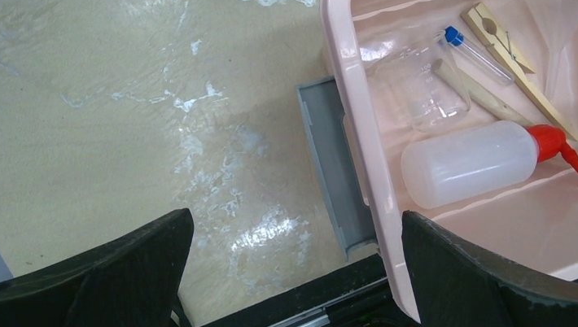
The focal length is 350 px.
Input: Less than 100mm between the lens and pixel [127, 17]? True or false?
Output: False.
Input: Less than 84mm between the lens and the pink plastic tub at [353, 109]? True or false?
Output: False.
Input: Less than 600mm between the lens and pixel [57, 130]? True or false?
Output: True.
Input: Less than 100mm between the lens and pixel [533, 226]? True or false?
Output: False.
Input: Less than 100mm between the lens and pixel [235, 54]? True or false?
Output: False.
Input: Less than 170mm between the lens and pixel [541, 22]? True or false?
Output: False.
